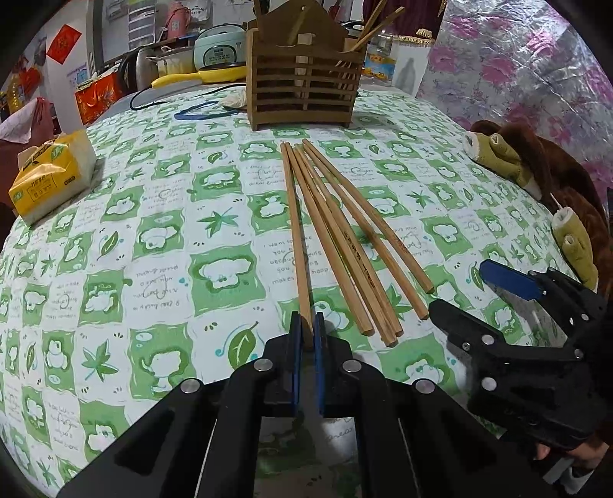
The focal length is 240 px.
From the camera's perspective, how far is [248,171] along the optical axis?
20.2 centimetres

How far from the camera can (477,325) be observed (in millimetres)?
98

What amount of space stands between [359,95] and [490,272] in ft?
1.57

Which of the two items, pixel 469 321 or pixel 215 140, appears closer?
pixel 469 321

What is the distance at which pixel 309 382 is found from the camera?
4.22 inches

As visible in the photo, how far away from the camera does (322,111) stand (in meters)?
0.27

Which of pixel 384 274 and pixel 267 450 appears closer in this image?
pixel 267 450

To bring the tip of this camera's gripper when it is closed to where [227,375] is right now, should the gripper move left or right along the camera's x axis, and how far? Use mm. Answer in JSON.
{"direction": "left", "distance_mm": 40}

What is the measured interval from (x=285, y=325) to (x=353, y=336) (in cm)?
3.8

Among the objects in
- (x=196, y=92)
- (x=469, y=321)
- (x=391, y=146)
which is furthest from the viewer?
(x=196, y=92)

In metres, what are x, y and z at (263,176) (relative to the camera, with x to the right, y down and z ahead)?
(-0.040, -0.077, 0.201)

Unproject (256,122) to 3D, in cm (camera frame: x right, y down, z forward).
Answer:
(-6.5, -17.5, 25.4)

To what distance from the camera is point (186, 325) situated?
0.382 ft

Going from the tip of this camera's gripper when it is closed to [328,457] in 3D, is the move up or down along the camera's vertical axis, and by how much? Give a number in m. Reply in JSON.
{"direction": "down", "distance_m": 0.059}

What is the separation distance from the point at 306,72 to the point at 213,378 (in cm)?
31.5

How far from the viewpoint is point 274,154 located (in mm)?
224

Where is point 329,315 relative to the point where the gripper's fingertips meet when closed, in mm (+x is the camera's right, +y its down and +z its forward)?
(13, -4, 2)

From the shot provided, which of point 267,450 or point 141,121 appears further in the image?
point 141,121

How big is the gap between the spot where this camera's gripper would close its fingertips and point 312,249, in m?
0.05

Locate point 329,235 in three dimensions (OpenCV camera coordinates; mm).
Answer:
(15, -18, 165)

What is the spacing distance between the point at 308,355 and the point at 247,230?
0.309 ft

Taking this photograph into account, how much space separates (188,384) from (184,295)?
0.08 m

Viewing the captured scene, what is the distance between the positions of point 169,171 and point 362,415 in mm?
249

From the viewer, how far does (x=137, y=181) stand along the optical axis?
7.20 inches

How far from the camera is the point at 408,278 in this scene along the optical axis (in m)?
0.15

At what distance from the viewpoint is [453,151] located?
12.38 inches

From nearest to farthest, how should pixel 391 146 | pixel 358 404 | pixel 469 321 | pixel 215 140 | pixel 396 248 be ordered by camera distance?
pixel 358 404, pixel 469 321, pixel 396 248, pixel 215 140, pixel 391 146
